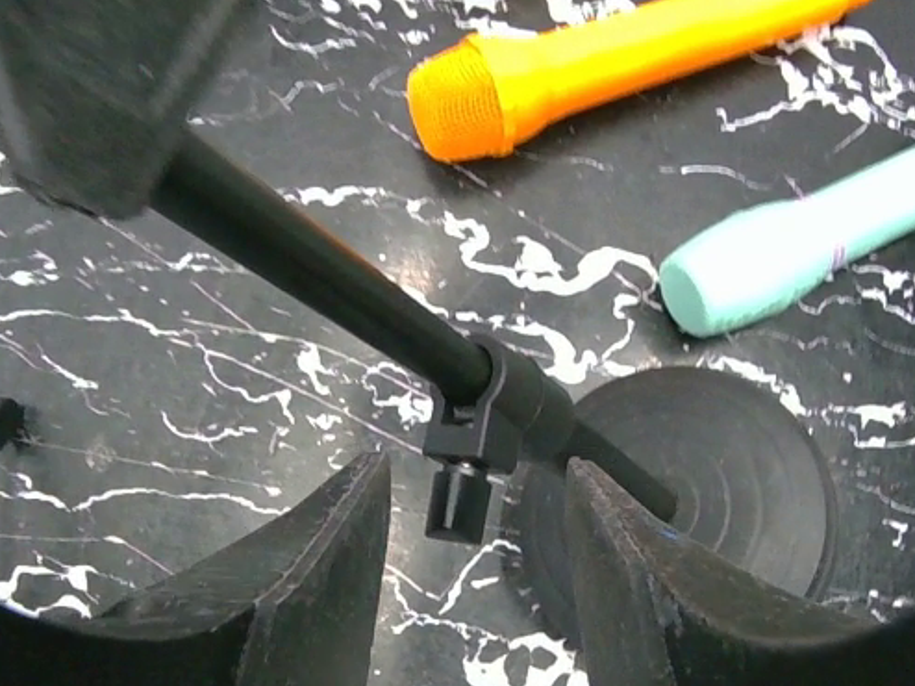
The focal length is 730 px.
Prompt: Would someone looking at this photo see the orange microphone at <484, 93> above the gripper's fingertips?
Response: Yes.

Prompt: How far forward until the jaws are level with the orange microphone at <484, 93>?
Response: 19.8 centimetres forward.

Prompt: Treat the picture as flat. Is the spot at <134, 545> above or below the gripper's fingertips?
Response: Below.

